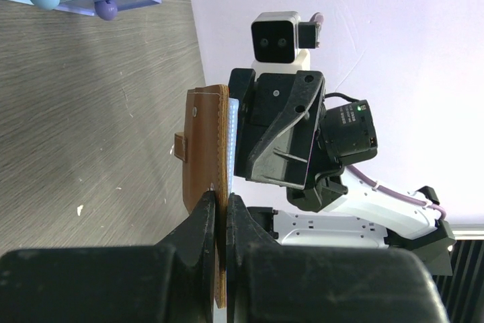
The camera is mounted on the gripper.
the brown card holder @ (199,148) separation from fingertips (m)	0.03
